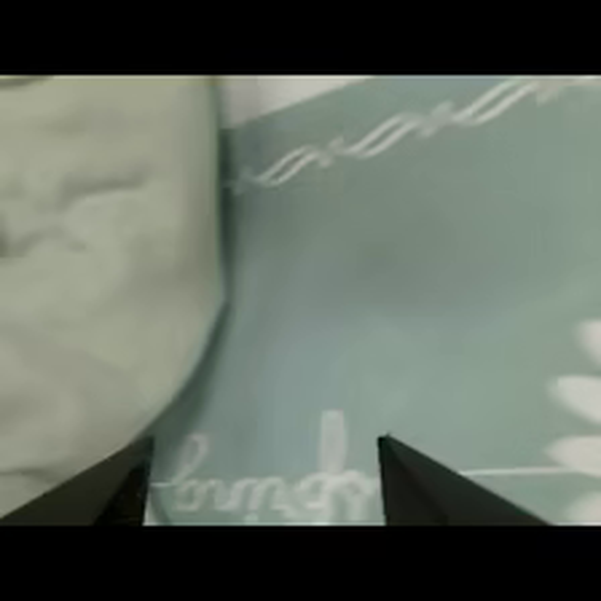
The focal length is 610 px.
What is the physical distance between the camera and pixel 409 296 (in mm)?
197

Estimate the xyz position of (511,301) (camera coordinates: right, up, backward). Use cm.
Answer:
(7.4, 1.0, -18.2)

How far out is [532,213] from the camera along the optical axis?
0.575ft

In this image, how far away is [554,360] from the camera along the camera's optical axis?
0.180 m

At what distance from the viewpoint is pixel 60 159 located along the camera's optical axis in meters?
0.251

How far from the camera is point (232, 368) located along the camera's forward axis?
23.6 centimetres

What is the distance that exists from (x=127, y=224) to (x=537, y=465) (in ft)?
0.559

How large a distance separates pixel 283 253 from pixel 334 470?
0.081 m

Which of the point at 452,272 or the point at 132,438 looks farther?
the point at 132,438

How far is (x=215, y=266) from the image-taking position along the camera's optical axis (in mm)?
229

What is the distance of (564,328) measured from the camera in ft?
0.581

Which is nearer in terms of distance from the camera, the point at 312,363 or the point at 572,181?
the point at 572,181

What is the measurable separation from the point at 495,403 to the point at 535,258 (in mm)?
46

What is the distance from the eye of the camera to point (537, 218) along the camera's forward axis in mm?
175

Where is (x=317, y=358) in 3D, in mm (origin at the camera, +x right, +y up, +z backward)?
(20, -8, -217)

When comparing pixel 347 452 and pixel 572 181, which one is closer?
pixel 572 181

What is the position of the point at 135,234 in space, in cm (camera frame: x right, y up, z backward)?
(-4.9, 3.9, -24.3)

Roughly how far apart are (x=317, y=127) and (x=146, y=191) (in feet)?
0.241

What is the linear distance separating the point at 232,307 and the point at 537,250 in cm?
10.6

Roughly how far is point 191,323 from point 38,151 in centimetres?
9.8

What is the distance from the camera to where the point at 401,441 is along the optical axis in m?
0.209
